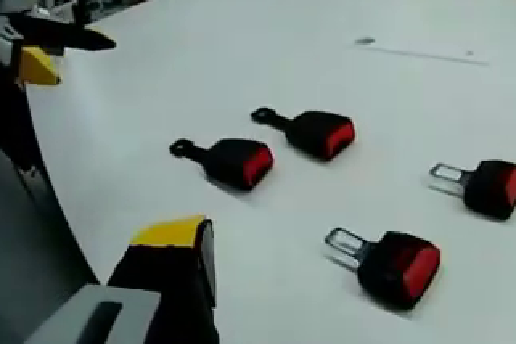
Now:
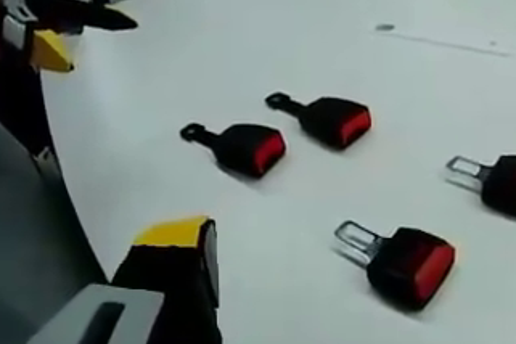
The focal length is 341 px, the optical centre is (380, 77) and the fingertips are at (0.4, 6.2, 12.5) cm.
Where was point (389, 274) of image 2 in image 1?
[381, 277]
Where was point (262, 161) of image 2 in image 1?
[251, 174]
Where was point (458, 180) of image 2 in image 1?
[441, 186]
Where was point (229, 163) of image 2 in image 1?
[218, 176]
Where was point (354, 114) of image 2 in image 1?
[338, 127]
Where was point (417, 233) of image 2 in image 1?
[403, 237]
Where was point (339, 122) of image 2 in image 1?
[325, 135]
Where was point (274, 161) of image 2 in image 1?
[262, 174]
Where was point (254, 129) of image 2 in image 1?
[242, 143]
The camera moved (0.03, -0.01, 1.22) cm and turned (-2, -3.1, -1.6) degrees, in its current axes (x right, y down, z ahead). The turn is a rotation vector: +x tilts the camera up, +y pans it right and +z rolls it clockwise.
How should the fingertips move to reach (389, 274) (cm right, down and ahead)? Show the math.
Same point in image 1: (381, 277)
Lens distortion: large, but it mostly cancels out here
Without the rotation = (381, 277) rotated by (2, 3.1, 1.6) degrees = (394, 262)
Disparity in y = 262 - 274 = -12 px
Pixels from centre = 262 - 77 = 185 px
Depth = (focal length * move down - pixels from centre * move ahead) / disparity = (341 * (-0.01) - 185 * 1.22) / (-12) = (-3.41 - 225.7) / (-12) = -229.11 / (-12) = 19.1 cm
Right of the camera ~ 0.5 cm
Down from the camera ~ 12.6 cm
Offset = (right, down, depth) - fingertips = (0.5, 12.6, 19.1) - (0.4, 6.2, 12.5) = (0.1, 6.4, 6.6) cm
Is that point where the fingertips would close? no
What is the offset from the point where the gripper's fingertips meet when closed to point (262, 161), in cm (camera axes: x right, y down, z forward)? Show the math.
Same point in image 1: (251, 174)
Lens distortion: too large to triangulate
Depth by eye ~ 31.6 cm
Right of the camera ~ -11.7 cm
Down from the camera ~ 8.3 cm
Offset = (right, down, depth) - fingertips = (-11.7, 8.3, 31.6) - (0.4, 6.2, 12.5) = (-12.1, 2.1, 19.1) cm
Is that point where the fingertips would close? no
